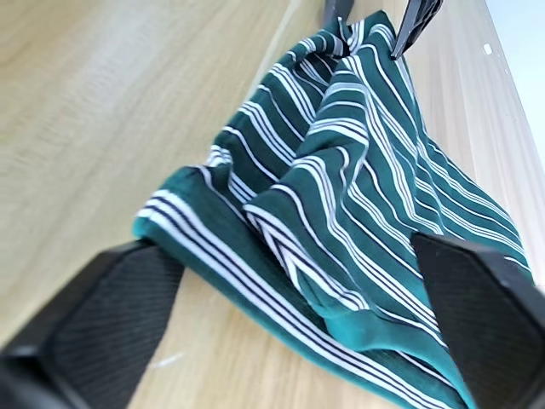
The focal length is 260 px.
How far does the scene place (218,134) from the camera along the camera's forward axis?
0.425 feet

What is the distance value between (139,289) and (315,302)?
8.0 centimetres

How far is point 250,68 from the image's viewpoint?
0.160 meters

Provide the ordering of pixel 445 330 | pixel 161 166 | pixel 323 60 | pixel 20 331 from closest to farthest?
pixel 20 331
pixel 445 330
pixel 161 166
pixel 323 60

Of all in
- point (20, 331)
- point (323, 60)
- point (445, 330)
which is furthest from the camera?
point (323, 60)

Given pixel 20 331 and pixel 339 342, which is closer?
pixel 20 331

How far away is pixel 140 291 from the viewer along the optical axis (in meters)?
0.067

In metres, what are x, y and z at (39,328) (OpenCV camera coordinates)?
(-0.043, 0.019, 0.046)

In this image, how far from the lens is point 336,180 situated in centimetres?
12.2

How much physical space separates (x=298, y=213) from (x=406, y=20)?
0.194m

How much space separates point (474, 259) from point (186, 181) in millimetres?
86

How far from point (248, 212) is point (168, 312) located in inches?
1.62

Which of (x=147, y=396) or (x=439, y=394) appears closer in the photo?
(x=147, y=396)

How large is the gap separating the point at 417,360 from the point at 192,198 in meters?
0.149

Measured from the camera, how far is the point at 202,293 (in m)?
0.102

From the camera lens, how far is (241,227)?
0.097 m

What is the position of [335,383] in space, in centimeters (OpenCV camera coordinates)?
(2.7, 7.8, 12.4)

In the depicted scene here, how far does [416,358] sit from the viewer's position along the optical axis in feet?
0.474

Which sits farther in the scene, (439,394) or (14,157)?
(439,394)

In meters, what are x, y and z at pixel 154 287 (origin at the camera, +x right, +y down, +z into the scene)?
(-0.035, 0.019, 0.073)

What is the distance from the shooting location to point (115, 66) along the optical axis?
115 millimetres

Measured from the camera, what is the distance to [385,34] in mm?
208
